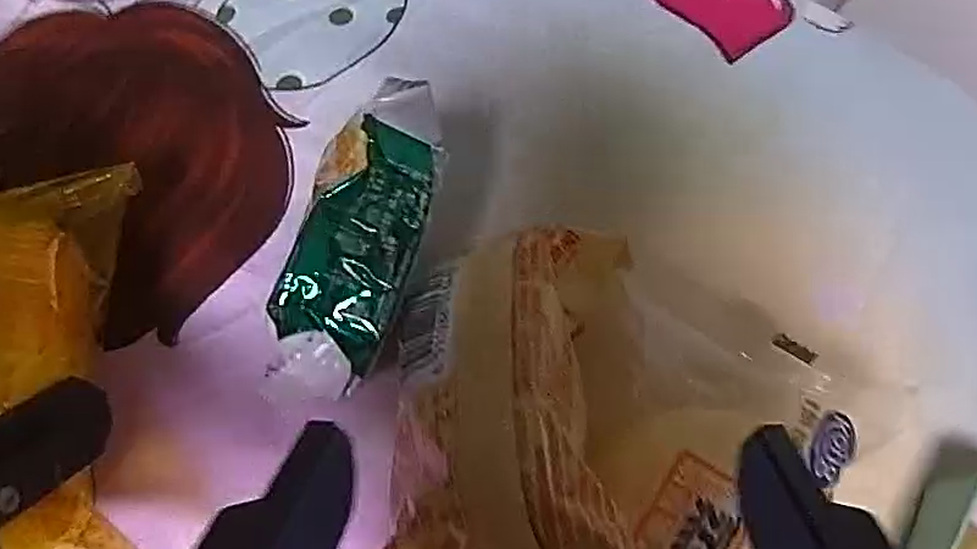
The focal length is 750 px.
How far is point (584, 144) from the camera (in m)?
0.225
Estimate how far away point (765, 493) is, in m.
0.103
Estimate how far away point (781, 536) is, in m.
0.096
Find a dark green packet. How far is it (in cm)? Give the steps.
Location: (334, 303)
Opposite edges: (302, 223), (412, 263)
Size in pixels = √((412 − 302)² + (263 − 223)²) = 117 px
Physical size ≈ 2.5 cm
Distance = focal length × physical size / size in pixels = 750 × 2.5 / 117 = 16.0 cm
